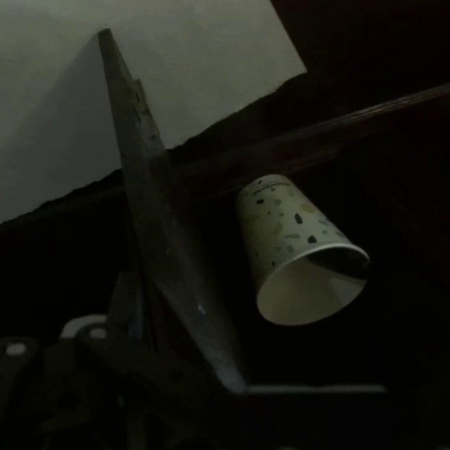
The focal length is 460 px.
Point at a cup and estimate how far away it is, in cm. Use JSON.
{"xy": [290, 225], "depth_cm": 34.6}
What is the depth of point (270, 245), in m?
0.343
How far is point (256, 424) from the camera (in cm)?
7.5
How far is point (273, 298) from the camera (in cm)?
34.3
